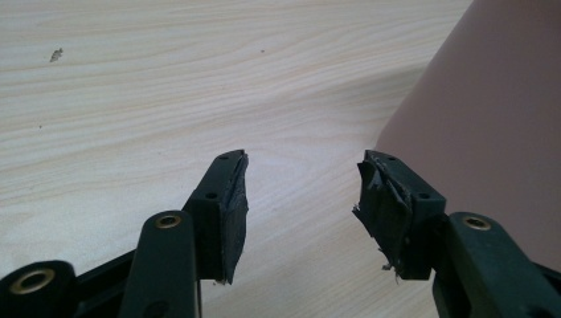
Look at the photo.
Find out if the box wall at (488, 133) is farther than 26 centimetres from the camera
Answer yes or no. -> no
How far does the camera sit from the spot at (195, 213)? Give it in centimeters. -> around 7.5 centimetres
What's the camera's distance to the spot at (503, 146)? Give it in centimeters. -> around 12.6 centimetres
What is the direct line distance between the spot at (246, 115) and the spot at (29, 224)? Give it in centimeters. -> around 13.3 centimetres
How far are the box wall at (488, 133) and the spot at (236, 248) from each other? Give it in centimeters. -> around 12.3 centimetres
Depth estimate for the spot at (246, 115), please. Give it in centimeters. -> around 20.4 centimetres
State how much farther from the camera the spot at (344, 167) is than the spot at (29, 224). Give it in centimeters. -> around 5.9 centimetres
Camera distance of the spot at (236, 248)? Give it in centimeters. -> around 8.6 centimetres
